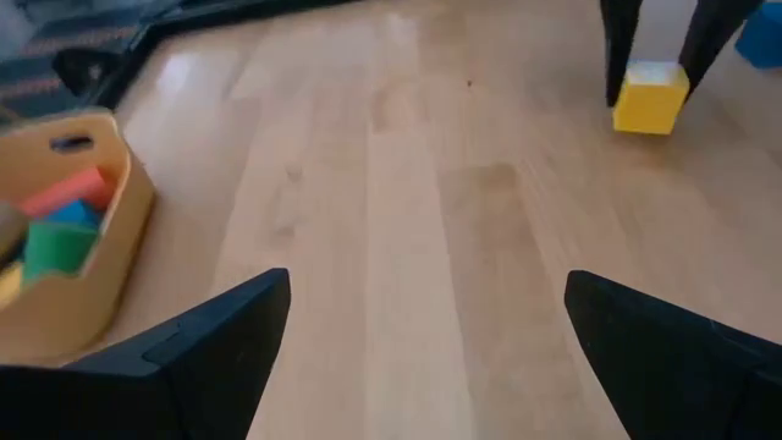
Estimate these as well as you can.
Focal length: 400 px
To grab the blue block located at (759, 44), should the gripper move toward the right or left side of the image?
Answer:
Right.
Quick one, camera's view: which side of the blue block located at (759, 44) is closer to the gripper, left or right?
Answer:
Left.
